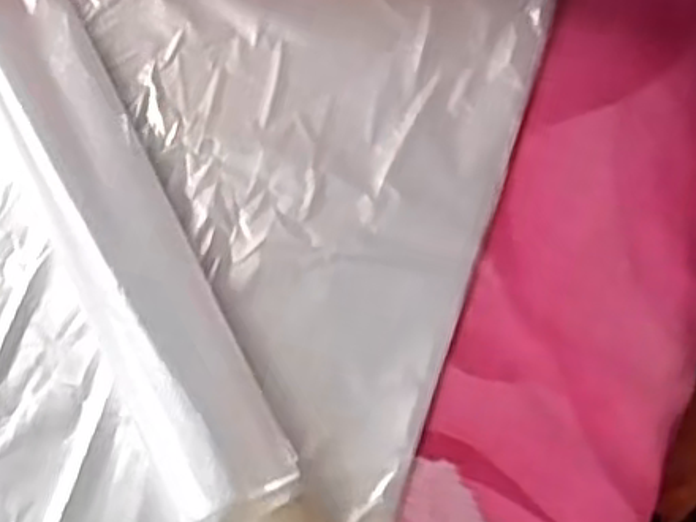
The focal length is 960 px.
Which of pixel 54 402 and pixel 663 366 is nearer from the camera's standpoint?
pixel 54 402

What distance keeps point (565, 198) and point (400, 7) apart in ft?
0.337

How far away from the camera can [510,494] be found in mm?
356

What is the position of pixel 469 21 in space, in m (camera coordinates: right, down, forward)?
(0.049, -0.100, 0.410)

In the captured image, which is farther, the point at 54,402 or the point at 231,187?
the point at 231,187

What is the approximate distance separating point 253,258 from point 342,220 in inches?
1.48

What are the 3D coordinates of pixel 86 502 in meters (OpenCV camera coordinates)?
(-0.092, 0.085, 0.332)

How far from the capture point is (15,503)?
328 millimetres

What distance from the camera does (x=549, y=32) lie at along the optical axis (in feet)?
1.358

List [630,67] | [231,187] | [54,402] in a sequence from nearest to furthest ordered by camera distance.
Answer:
[54,402], [231,187], [630,67]

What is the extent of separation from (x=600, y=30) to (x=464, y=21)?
0.186 ft

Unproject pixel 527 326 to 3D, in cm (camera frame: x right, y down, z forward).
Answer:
(6.3, 2.3, 37.4)

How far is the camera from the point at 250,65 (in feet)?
1.281

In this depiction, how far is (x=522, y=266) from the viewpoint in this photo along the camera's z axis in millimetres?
380

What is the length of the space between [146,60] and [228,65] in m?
0.034

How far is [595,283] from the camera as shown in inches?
15.13

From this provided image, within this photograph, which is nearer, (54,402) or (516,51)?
(54,402)

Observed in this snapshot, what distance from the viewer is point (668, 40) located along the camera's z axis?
0.428 metres

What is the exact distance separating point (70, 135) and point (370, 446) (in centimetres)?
15.5

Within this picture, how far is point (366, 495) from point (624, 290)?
0.125 meters

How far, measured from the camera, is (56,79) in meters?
0.350

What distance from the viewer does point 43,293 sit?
352 millimetres

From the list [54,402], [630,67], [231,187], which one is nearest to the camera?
[54,402]
